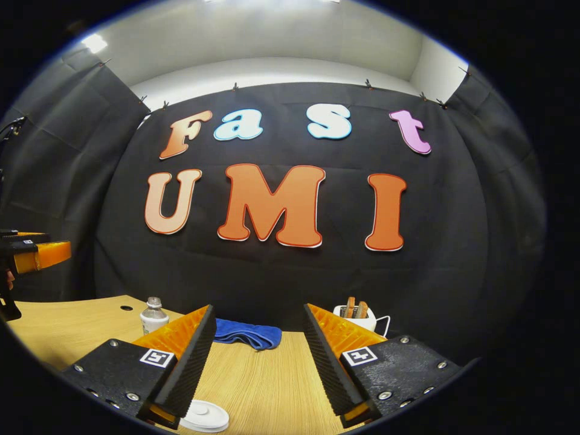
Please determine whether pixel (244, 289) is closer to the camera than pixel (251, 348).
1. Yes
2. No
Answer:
2
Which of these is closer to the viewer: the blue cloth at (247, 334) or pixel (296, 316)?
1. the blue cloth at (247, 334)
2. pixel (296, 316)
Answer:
1
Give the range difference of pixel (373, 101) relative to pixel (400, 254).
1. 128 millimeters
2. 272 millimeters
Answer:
1
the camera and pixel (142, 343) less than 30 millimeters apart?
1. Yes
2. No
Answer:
2
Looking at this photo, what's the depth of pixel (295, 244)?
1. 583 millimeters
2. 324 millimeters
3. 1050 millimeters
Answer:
1
